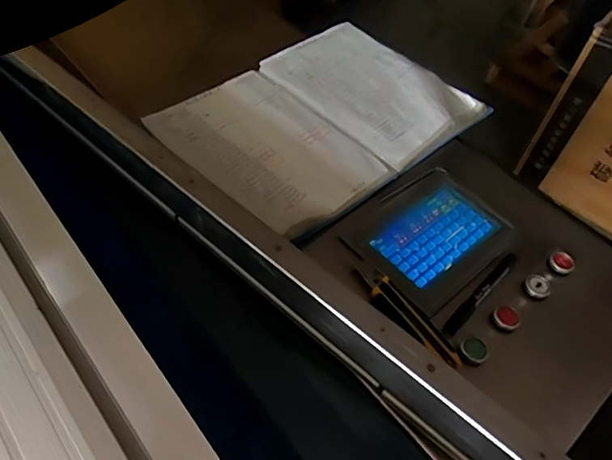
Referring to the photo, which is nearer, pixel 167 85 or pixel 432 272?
pixel 432 272

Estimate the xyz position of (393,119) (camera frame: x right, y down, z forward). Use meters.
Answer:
(0.132, -0.167, 0.699)

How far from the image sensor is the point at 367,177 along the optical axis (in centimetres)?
62.5

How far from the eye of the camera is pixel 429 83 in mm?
742

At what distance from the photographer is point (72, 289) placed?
1.604 feet

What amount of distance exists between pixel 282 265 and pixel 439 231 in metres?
0.25

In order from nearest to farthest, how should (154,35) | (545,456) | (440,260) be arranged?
(545,456)
(440,260)
(154,35)

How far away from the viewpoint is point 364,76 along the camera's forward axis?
764 mm

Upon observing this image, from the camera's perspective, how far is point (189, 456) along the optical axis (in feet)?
1.34

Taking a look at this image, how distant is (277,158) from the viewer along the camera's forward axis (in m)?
0.64

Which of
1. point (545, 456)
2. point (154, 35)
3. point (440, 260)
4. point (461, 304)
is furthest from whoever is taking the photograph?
point (154, 35)

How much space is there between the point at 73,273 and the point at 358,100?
0.47 meters

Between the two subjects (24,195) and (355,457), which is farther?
(24,195)

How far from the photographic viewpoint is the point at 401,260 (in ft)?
1.82

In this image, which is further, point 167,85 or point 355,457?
point 167,85

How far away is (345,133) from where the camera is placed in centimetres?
68.1

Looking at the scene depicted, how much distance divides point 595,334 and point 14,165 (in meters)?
0.74

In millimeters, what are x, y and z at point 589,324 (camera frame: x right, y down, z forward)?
(322, 107, 526)

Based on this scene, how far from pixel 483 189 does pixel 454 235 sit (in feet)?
0.35

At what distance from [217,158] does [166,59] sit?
457 millimetres

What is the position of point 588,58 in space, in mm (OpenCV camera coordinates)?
(839, -507, 1373)

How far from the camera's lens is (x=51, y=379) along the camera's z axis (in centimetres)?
32.3

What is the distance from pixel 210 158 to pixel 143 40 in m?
0.46
